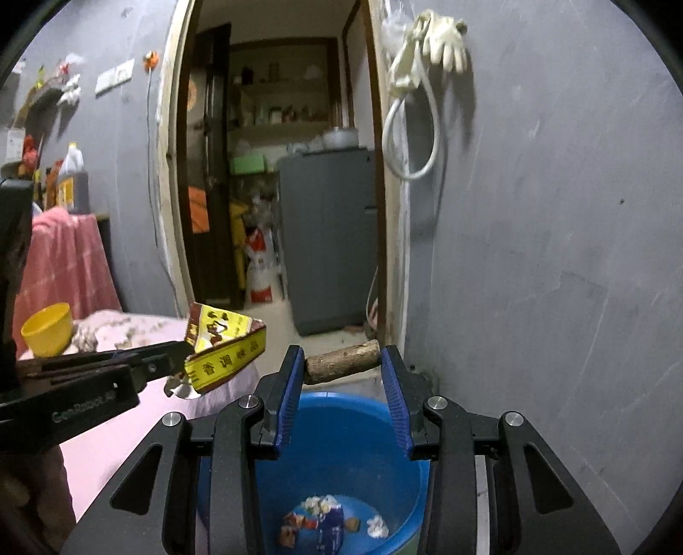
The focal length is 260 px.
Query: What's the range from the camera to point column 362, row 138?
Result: 1.452 metres
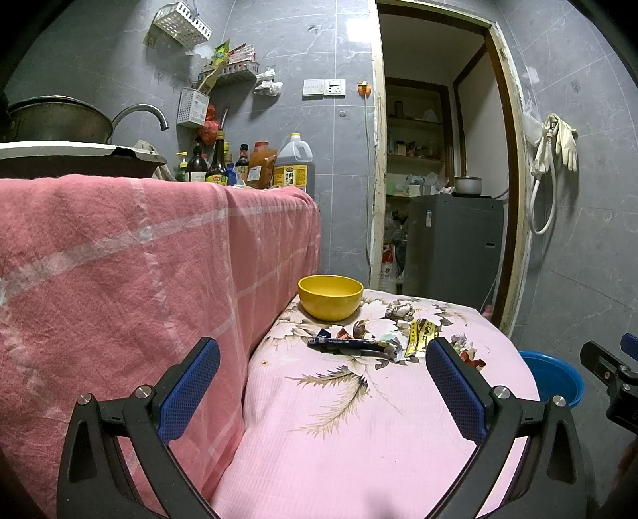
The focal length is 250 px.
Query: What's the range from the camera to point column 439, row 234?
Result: 1.203 metres
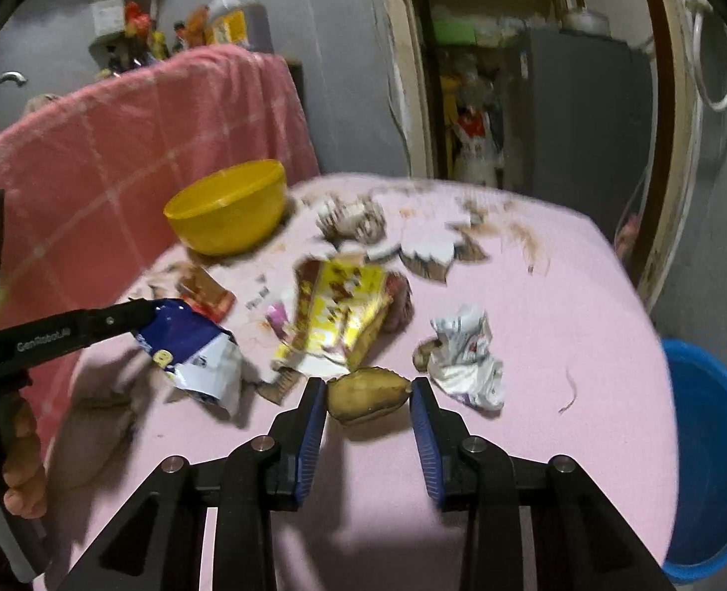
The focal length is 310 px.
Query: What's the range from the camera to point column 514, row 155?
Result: 1.070 metres
